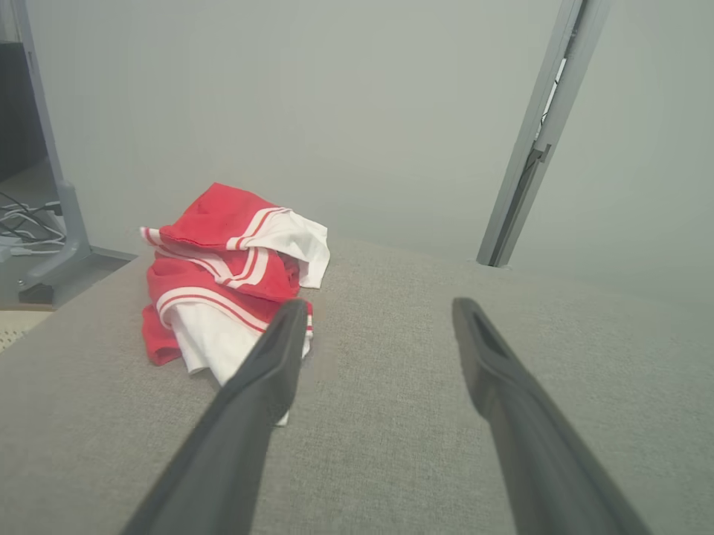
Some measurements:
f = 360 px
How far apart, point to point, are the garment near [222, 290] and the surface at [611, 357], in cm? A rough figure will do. 35
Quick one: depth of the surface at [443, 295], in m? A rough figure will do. 0.39
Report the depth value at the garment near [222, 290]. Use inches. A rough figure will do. 11
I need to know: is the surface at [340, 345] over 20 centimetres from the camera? yes
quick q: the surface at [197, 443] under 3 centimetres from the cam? no
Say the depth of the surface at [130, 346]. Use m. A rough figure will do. 0.29
